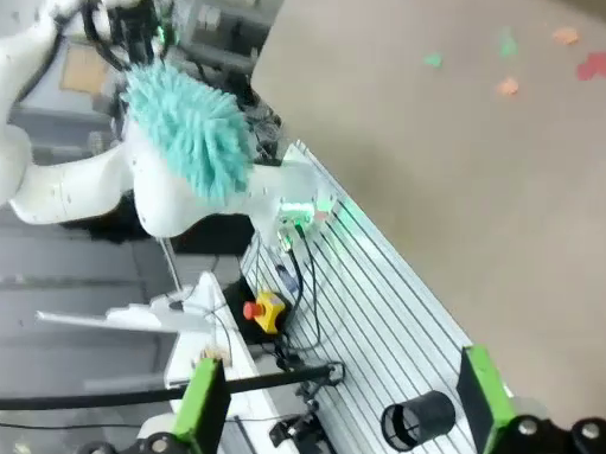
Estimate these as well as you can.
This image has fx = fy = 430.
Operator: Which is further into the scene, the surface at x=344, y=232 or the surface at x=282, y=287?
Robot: The surface at x=282, y=287
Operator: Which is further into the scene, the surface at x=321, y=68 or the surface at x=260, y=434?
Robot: The surface at x=260, y=434
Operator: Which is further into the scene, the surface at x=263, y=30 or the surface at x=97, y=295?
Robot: The surface at x=97, y=295
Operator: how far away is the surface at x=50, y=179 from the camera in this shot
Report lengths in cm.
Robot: 68.1 cm
